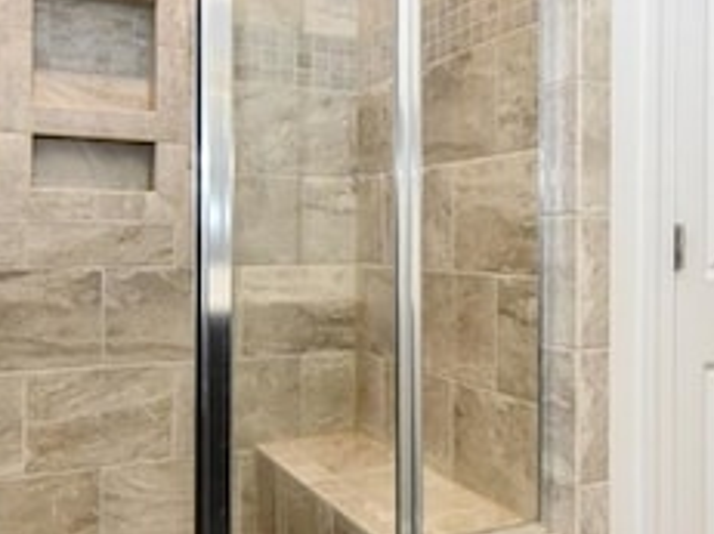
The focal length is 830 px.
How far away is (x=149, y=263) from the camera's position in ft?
7.38

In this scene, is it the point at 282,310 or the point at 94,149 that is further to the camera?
the point at 94,149

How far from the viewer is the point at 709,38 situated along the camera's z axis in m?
1.67

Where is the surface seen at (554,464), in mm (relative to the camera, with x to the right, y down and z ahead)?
(389, 381, 1641)

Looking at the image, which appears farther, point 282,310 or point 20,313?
point 20,313

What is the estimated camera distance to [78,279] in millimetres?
2182

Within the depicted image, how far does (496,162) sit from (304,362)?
0.56 meters

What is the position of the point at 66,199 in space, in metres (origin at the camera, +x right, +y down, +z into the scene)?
(-0.74, -0.18, 2.15)

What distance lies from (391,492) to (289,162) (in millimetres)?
677

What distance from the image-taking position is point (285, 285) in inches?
62.1

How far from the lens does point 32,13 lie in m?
2.11

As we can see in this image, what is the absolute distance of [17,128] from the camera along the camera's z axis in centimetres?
210

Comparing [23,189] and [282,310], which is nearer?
[282,310]

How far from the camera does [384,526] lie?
1.64 metres

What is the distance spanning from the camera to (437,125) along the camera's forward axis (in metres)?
1.67

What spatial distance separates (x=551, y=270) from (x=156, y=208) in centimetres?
112

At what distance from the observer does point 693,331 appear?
1685 mm

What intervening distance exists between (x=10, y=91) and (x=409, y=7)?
107 centimetres

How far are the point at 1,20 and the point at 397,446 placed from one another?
142cm

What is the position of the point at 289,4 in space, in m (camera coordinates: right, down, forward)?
(-0.13, -0.51, 1.57)

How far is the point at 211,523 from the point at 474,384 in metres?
0.60
